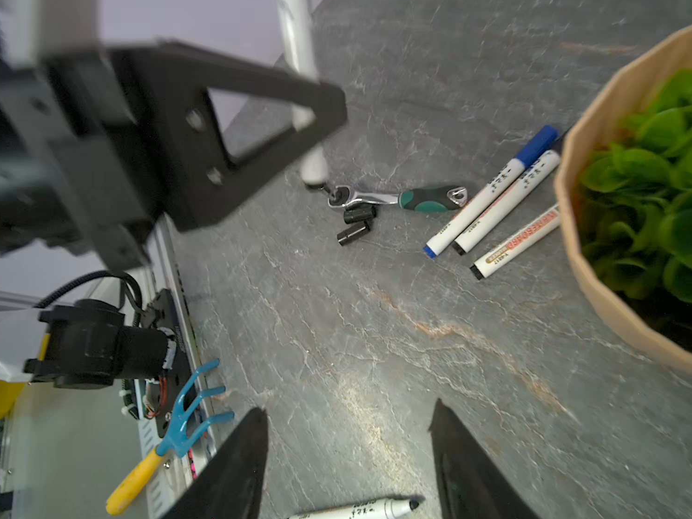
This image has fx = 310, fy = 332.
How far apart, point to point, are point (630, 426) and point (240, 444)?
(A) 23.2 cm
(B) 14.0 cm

A

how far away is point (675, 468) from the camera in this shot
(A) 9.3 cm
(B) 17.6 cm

B

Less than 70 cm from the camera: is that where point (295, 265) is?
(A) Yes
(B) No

A

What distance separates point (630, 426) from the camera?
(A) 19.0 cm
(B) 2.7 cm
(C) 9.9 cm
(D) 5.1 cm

A

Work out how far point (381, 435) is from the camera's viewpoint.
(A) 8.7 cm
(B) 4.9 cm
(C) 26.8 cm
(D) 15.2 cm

C

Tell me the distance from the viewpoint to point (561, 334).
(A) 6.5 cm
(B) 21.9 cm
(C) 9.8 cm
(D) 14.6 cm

B

